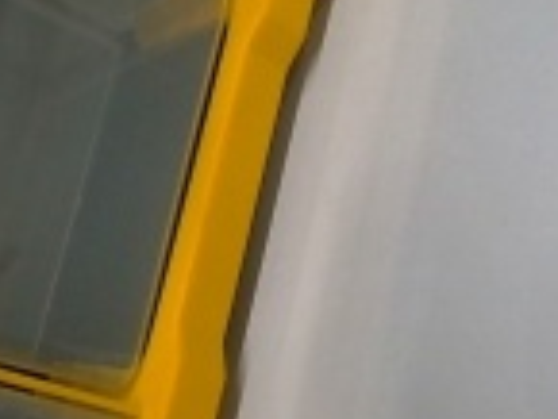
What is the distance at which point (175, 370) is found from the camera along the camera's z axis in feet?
0.651

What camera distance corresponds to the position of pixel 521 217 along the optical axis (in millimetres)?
168

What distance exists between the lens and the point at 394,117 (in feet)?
0.675

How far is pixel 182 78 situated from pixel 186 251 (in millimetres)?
47

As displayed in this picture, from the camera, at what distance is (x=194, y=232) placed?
211 millimetres

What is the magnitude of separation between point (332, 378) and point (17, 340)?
0.239 ft

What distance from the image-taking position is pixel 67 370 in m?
0.193

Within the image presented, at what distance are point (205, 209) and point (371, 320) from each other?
5.2cm

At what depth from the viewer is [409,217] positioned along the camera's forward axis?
0.190 meters

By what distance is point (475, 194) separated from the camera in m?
0.178

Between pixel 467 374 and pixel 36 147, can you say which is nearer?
pixel 467 374

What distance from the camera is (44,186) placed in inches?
7.72

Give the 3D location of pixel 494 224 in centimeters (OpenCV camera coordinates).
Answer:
(4.2, 0.3, 17.2)

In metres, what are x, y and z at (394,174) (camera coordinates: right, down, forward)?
(0.026, -0.008, 0.199)

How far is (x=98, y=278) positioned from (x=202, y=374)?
35 millimetres

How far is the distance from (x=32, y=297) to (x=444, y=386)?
0.310ft

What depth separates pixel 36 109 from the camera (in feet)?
0.644

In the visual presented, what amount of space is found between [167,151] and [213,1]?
4.5cm

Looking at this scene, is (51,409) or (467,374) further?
(51,409)

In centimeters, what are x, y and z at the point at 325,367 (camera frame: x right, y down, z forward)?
(1.0, 3.6, 19.3)
